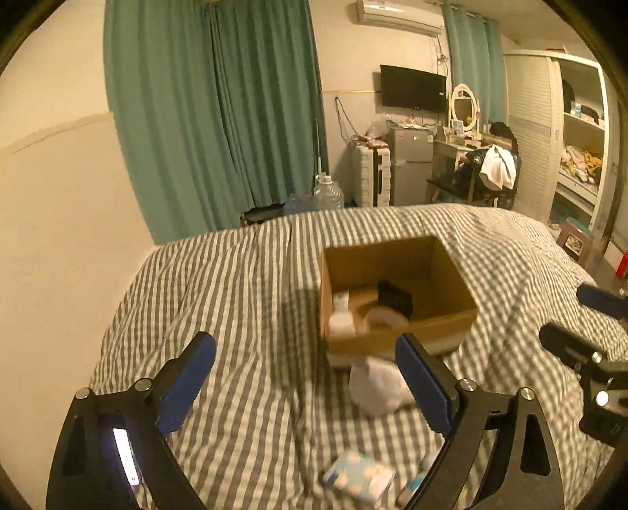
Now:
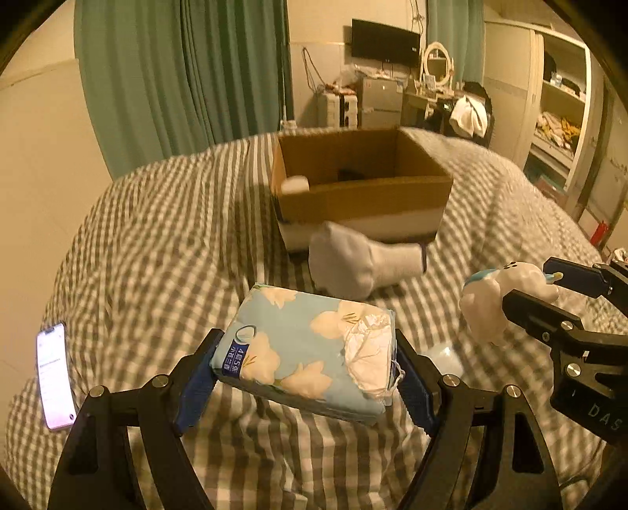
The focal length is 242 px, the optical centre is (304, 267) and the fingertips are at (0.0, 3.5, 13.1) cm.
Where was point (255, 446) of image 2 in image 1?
out of view
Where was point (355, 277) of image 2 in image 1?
[384, 402]
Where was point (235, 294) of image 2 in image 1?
[287, 404]
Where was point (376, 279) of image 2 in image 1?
[401, 401]
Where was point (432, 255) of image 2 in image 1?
[453, 364]
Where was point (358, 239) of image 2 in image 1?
[390, 373]
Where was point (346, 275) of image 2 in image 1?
[378, 400]
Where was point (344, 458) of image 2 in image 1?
out of view
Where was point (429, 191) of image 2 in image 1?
[457, 324]
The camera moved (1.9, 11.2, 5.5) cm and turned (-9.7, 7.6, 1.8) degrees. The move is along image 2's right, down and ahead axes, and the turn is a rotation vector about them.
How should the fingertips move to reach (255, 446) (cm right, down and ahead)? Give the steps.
In image 1: out of view, so can't triangulate
Depth ≈ 14.1 cm
Right of the camera ≈ -3.7 cm
Down from the camera ≈ 13.4 cm
From the fingertips = (right, down, depth) − fingertips = (-3.7, 13.4, 14.1) − (0.0, 3.5, 13.1) = (-3.7, 9.9, 1.0) cm
Between the fingers? no
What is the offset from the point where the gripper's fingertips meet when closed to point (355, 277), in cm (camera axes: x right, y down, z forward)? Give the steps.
In image 1: (384, 402)
Lens distortion: too large to triangulate
Depth ≈ 24.4 cm
Right of the camera = (x − centre x) × depth / focal length = (355 − 304) × 24.4 / 242 = 5.1 cm
Down from the camera = (y − centre y) × depth / focal length = (277 − 267) × 24.4 / 242 = 1.0 cm
From the fingertips = (right, down, depth) − fingertips = (5.1, 1.0, 24.4) − (0.0, 3.5, 13.1) = (5.1, -2.5, 11.3) cm
Between the fingers? no
